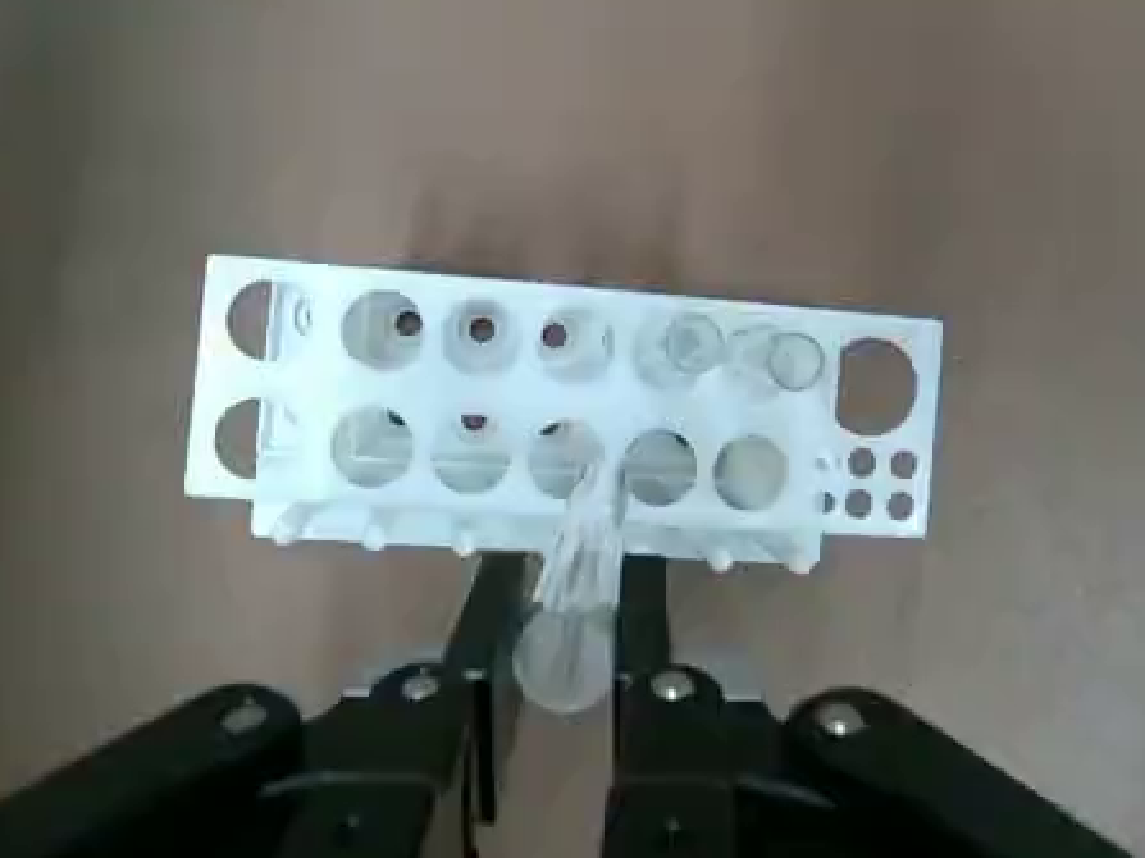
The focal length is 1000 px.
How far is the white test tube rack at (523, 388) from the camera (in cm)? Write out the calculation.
Physical span ≈ 22.2 cm
Opposite edges: (194, 393), (932, 456)
Span in pixels = √((932 − 194)² + (456 − 393)²) = 741 px
Depth = focal length × physical span / span in pixels = 1000 × 22.2 / 741 = 30.0 cm
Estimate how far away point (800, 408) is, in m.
0.30
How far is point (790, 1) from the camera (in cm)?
40.2
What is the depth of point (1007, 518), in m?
0.41
